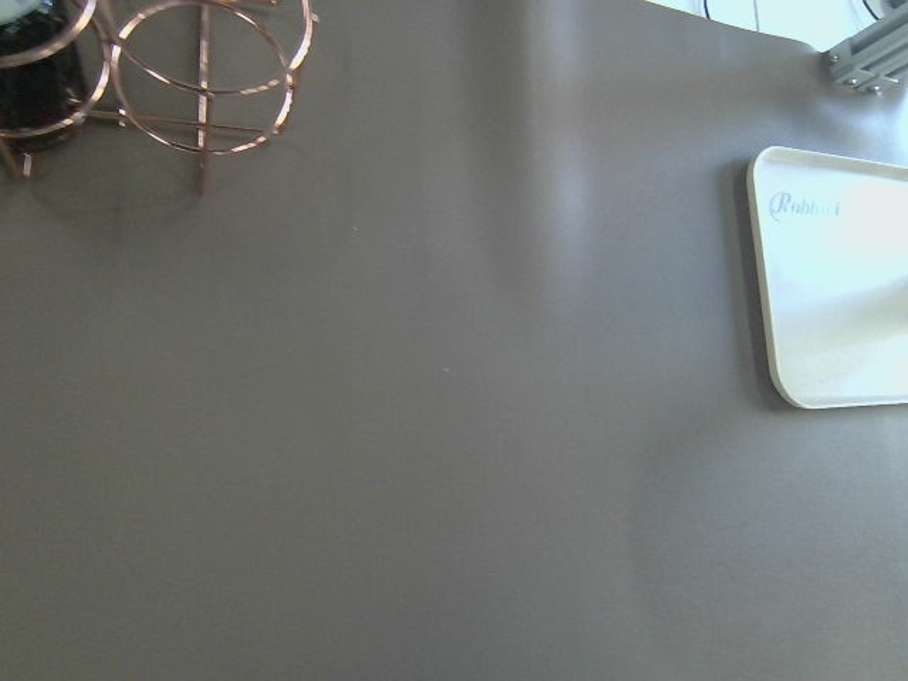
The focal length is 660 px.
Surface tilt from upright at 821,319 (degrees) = 89
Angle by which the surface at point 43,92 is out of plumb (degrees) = 29
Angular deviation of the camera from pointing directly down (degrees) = 24
